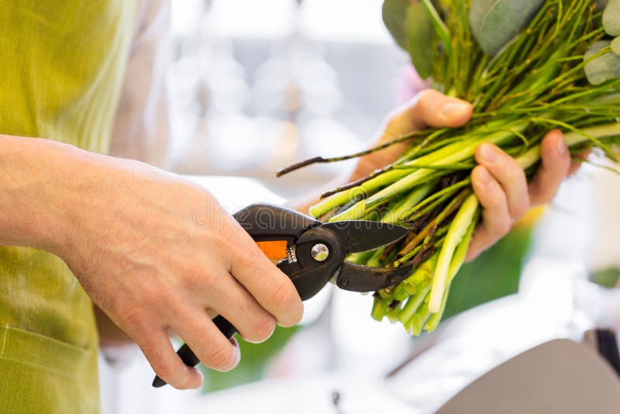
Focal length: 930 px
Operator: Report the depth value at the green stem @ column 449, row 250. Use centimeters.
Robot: 65.8 cm
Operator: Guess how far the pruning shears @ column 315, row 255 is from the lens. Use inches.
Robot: 24.0 in
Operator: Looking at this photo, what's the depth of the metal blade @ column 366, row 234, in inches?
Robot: 24.3 in
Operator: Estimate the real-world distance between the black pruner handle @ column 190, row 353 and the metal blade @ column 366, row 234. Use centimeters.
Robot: 14.1 cm
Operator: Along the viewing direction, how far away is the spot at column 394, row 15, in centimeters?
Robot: 76.6 cm
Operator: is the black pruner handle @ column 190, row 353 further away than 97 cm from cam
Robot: No
